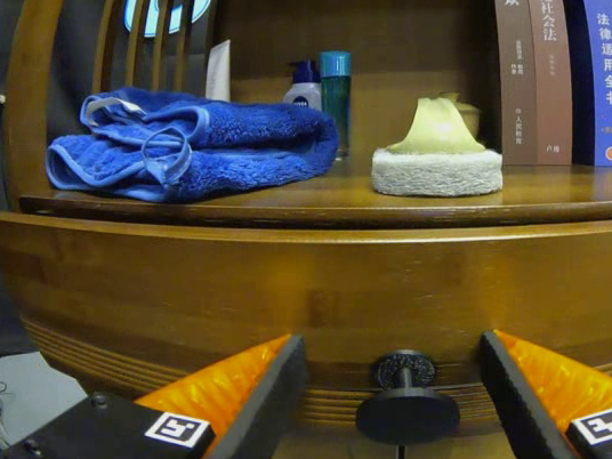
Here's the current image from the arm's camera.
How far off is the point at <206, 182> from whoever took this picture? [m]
Approx. 0.189 m.
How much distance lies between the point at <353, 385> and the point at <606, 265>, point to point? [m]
Approx. 0.122 m.
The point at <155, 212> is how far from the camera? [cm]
Approx. 18.5 cm.
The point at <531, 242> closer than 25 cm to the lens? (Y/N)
Y.
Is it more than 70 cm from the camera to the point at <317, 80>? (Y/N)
N.
